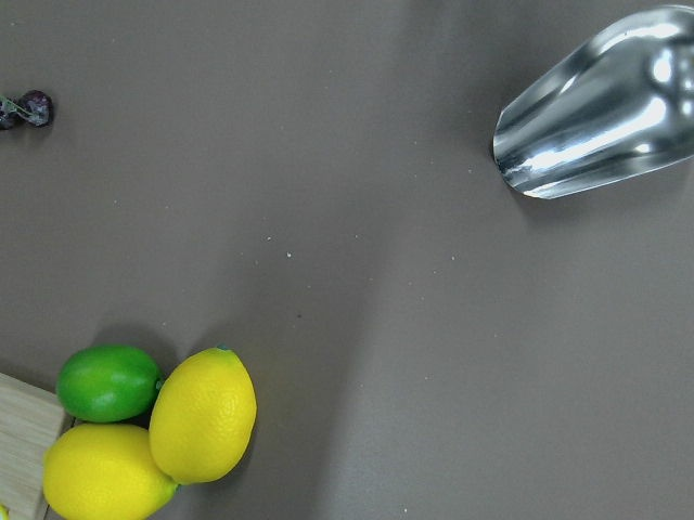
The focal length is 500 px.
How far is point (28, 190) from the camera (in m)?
0.392
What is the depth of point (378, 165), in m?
0.364
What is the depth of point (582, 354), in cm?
34.6
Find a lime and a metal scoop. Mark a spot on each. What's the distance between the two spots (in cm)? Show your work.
Lime: at (110, 384), depth ≈ 33.4 cm
Metal scoop: at (608, 118), depth ≈ 32.7 cm
Difference across the image ≈ 37.3 cm
Depth difference = 33.4 − 32.7 = 0.7 cm
Distance = √(difference across the image² + depth difference²) = √(37.3² + 0.7²) = 37.3 cm
